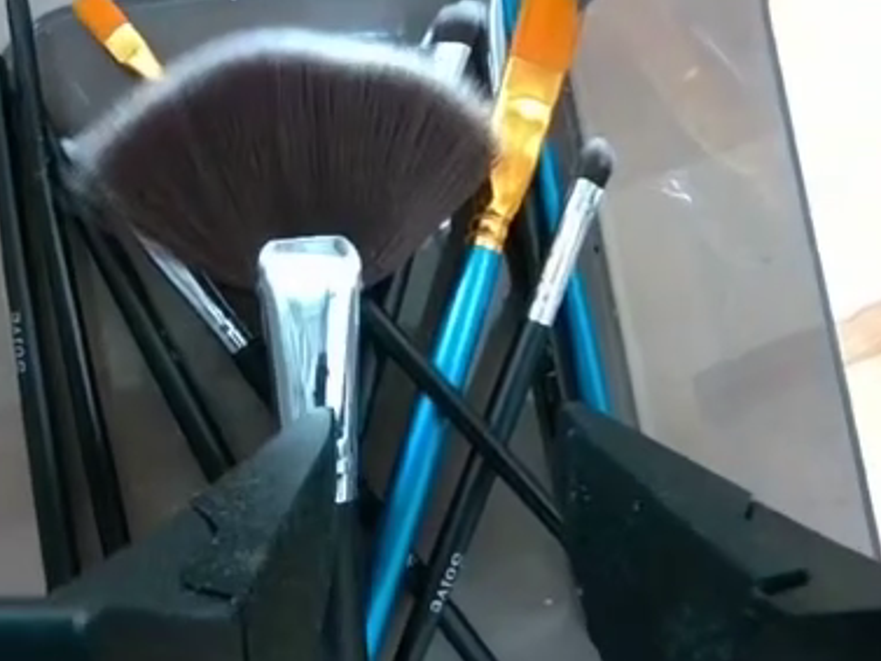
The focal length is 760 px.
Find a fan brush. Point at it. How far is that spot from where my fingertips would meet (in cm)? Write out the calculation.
Where the fingertips would meet: at (448, 435), depth ≈ 11.0 cm
Fan brush: at (276, 171), depth ≈ 12.2 cm
Forward = object depth − fingertip depth = 12.2 − 11.0 = 1.2 cm
Right of the fingertips ≈ -2.6 cm
Down from the fingertips ≈ -4.0 cm
Straight-line distance = √(forward² + right² + down²) = √(1.2² + (-2.6)² + (-4.0)²) = 4.9 cm
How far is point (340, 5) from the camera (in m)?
0.159
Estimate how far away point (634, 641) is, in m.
0.080
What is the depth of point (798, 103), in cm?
17.3
